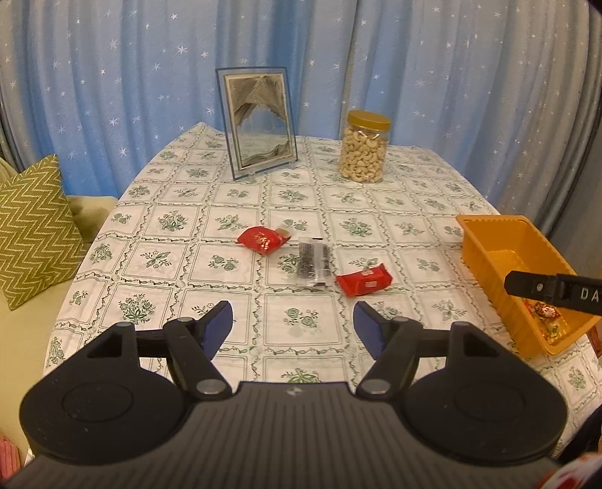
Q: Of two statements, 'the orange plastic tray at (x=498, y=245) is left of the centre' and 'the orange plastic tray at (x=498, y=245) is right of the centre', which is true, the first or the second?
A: the second
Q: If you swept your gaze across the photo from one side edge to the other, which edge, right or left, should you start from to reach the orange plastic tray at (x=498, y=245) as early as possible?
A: right
